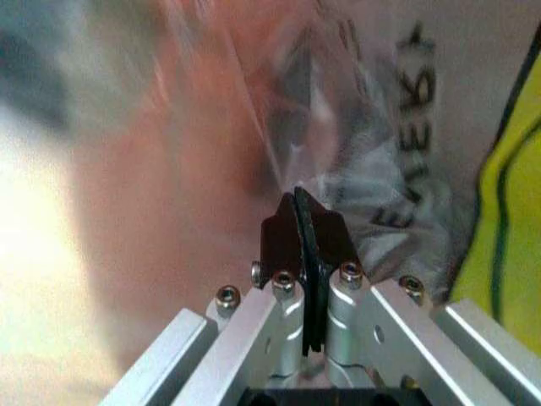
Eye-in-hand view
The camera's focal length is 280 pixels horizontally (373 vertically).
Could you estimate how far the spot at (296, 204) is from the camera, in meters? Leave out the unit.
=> 0.123
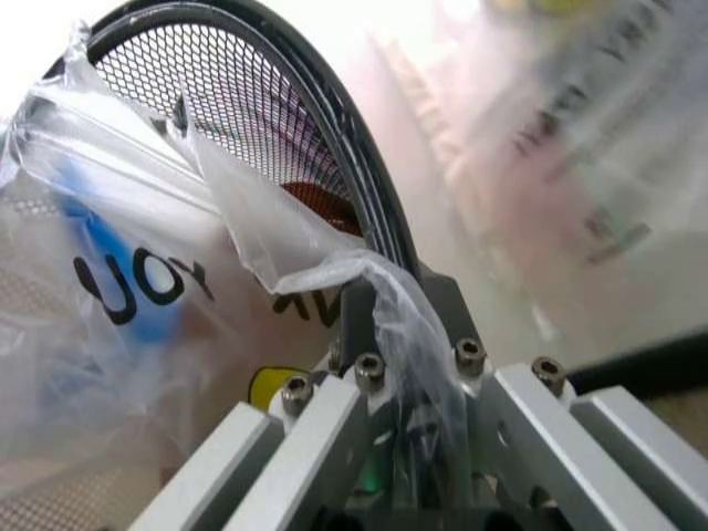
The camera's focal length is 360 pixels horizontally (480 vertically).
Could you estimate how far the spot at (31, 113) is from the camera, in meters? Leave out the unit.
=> 0.146
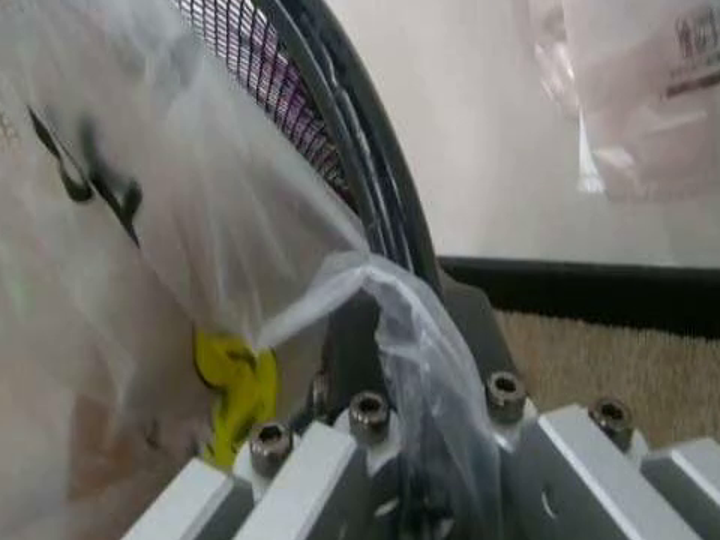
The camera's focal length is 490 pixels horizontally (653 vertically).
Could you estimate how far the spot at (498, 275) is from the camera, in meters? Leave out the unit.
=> 0.516
